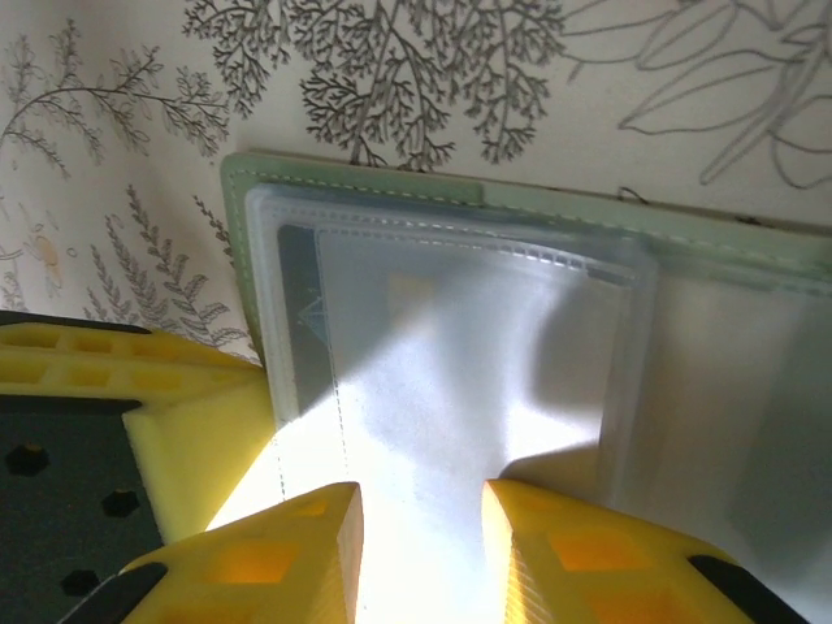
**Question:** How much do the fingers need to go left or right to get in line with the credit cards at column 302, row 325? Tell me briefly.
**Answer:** Close to 2.6 cm left.

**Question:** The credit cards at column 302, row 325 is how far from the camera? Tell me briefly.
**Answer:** Roughly 10.8 cm.

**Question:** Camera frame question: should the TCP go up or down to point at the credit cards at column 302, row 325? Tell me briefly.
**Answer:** In the picture, up.

